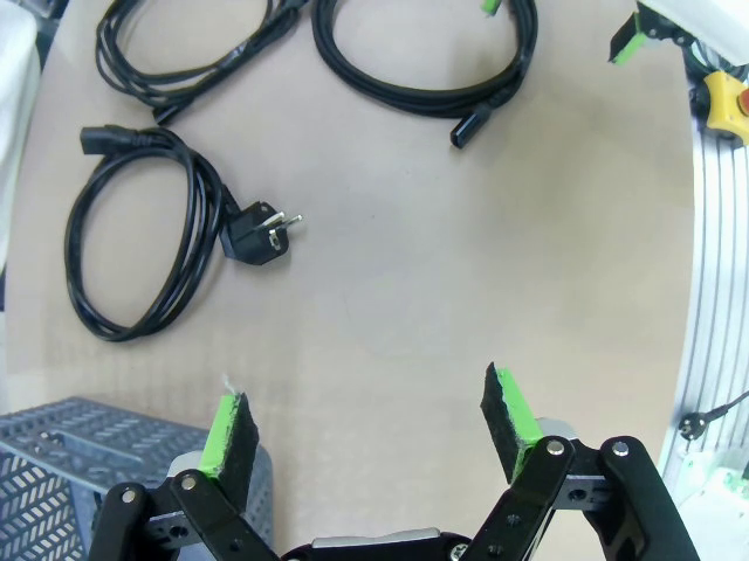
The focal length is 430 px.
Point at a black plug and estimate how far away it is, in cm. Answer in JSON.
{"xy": [253, 234], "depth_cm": 25.3}
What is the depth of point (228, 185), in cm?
28.2
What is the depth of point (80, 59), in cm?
28.5
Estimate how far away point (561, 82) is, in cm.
27.0
